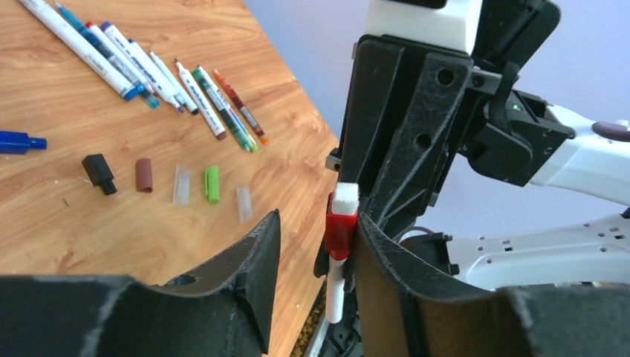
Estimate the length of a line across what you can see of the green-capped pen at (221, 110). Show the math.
Physical span ≈ 12.2 cm
Endpoints: (194, 70), (250, 151)
Span in the image = √((250 − 194)² + (151 − 70)²) = 98 px
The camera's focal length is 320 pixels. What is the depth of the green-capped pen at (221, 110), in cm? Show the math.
Distance = focal length × physical span ÷ span in the image = 320 × 12.2 ÷ 98 = 39.8 cm
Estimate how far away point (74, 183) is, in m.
0.246
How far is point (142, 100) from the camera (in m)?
0.328
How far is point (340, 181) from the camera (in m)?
0.167
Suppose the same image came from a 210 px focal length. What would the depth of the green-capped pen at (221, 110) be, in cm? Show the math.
Distance = focal length × physical span ÷ span in the image = 210 × 12.2 ÷ 98 = 26.1 cm
